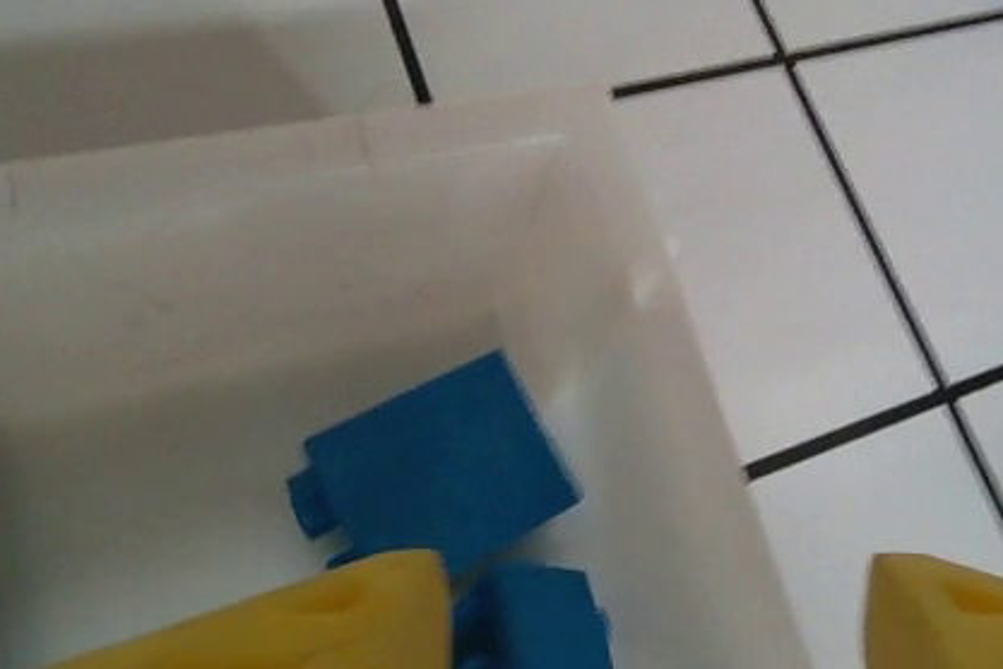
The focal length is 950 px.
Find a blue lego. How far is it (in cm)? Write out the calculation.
Location: (453, 468)
Edge pixels: (339, 529), (539, 428)
Span in pixels = sqrt((539 - 339)^2 + (529 - 428)^2) = 224 px
True span: about 3.8 cm
Depth = focal length * true span / span in pixels = 950 * 3.8 / 224 = 16.1 cm
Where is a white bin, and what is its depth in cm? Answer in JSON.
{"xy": [116, 335], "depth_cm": 16.2}
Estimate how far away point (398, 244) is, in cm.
16.1
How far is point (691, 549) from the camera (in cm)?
13.0
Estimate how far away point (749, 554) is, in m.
0.13
